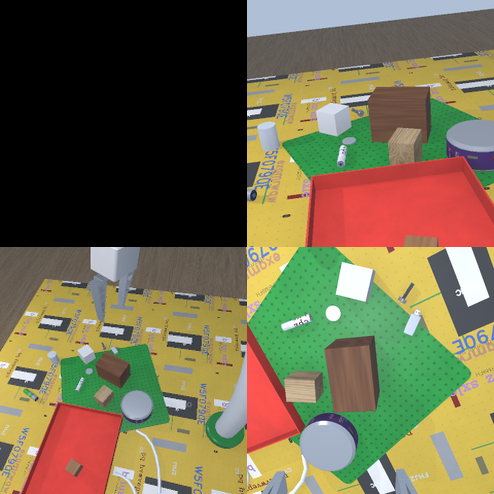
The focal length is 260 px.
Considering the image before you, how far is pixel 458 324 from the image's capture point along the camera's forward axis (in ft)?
1.14

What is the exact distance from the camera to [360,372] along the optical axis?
1.012ft

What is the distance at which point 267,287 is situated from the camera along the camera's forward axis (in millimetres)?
358

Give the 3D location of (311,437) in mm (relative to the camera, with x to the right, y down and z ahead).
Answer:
(-86, 97, 379)

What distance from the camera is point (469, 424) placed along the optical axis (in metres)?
0.39

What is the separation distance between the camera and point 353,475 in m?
0.43

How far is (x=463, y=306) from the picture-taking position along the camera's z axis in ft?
1.12

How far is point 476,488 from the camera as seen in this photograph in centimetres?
41.7

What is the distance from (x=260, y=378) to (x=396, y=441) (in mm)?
228

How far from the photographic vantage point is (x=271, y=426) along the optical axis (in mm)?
419

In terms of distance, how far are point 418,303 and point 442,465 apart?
0.25 meters

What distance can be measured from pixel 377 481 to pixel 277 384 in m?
0.23

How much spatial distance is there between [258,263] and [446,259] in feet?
0.80

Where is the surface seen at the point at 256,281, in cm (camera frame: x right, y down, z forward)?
(-15.7, -12.3, 35.7)

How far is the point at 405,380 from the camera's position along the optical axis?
1.235ft

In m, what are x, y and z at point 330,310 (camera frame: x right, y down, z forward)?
(-0.054, -0.081, 0.356)
